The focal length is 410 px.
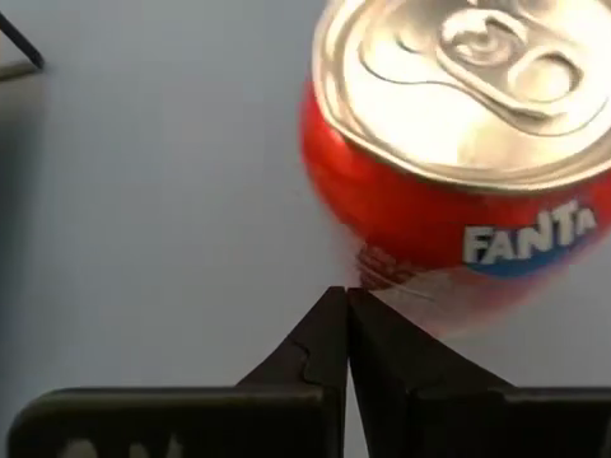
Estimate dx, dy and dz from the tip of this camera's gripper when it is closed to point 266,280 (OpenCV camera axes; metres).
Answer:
(-0.028, 0.003, 0.076)

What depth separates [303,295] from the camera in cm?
18.1

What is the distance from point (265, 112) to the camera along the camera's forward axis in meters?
0.227

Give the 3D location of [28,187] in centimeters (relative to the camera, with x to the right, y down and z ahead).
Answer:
(-15.1, -2.2, 22.4)

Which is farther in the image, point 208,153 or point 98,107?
point 98,107

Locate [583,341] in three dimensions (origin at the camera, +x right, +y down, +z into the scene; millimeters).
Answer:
(109, 44, 159)

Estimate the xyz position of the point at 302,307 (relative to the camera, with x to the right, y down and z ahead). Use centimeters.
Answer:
(-0.1, 3.4, 17.9)

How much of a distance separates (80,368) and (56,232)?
7.3 centimetres

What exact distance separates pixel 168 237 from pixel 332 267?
0.082 m

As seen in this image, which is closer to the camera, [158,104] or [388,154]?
[388,154]

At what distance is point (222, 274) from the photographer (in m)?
0.189

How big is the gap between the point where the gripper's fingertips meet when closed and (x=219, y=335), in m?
0.087

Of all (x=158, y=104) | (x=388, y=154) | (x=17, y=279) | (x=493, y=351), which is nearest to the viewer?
(x=388, y=154)

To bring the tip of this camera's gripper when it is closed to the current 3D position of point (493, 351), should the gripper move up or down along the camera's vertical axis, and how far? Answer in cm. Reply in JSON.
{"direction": "down", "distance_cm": 2.8}

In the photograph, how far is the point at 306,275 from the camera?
0.606 ft

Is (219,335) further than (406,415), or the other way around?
(219,335)

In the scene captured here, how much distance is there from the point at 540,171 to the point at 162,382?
159mm

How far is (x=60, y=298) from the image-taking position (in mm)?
194

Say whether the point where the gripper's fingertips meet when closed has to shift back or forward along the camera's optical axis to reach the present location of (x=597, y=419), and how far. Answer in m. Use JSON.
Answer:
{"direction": "back", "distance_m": 0.075}

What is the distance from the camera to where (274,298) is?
0.182m

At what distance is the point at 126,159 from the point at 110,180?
14mm

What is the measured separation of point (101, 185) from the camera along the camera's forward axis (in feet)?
0.719

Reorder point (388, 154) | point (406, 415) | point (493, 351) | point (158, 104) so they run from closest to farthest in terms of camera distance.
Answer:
point (406, 415), point (388, 154), point (493, 351), point (158, 104)

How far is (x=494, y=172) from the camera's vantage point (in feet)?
0.299

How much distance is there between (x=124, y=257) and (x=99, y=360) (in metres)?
0.048

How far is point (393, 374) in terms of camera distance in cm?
6.4
